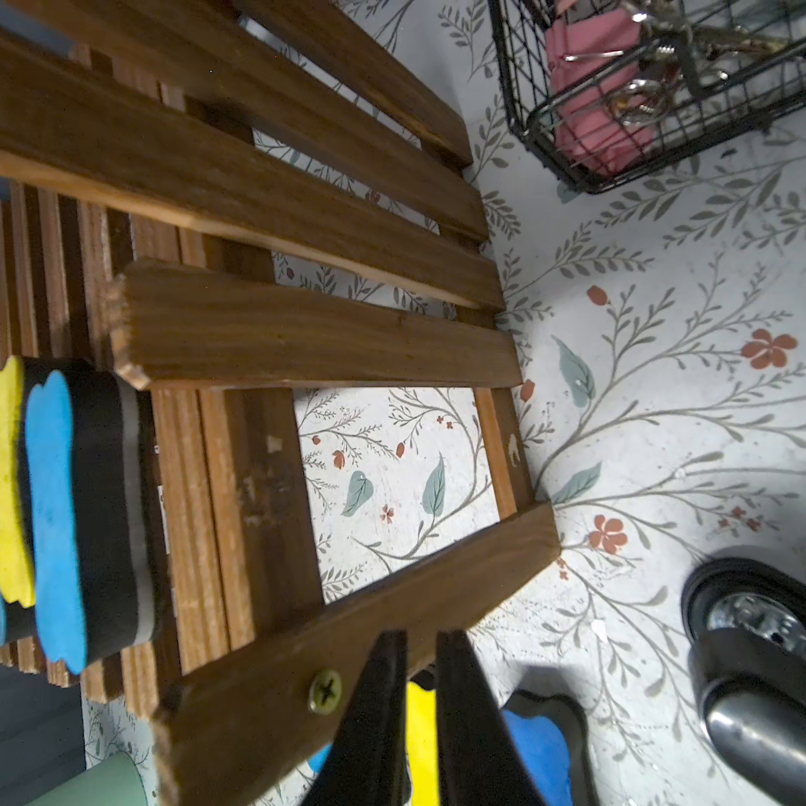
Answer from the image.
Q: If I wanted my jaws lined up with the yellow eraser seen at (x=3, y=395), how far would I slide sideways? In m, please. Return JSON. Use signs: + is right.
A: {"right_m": -0.133}
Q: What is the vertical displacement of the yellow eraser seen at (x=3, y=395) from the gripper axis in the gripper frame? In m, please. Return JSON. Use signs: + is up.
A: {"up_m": 0.024}
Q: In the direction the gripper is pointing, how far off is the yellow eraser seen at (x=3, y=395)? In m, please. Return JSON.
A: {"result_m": 0.064}
